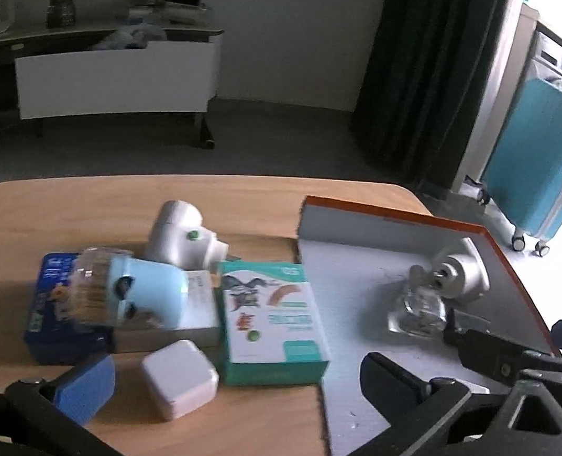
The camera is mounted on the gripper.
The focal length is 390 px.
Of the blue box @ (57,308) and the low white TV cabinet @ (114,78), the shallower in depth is the blue box.
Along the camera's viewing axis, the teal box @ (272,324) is two hundred fifty-eight millimetres out.
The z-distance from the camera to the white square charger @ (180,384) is two hundred nine millimetres.
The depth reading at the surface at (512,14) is one thousand sixteen millimetres.
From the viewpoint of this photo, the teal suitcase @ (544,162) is one thousand one hundred twenty-seven millimetres away.
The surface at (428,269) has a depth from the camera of three hundred ninety-two millimetres.
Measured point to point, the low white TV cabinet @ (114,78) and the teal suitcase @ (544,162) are one thousand three hundred ninety-six millimetres apart.
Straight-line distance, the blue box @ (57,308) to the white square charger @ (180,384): ninety-nine millimetres.
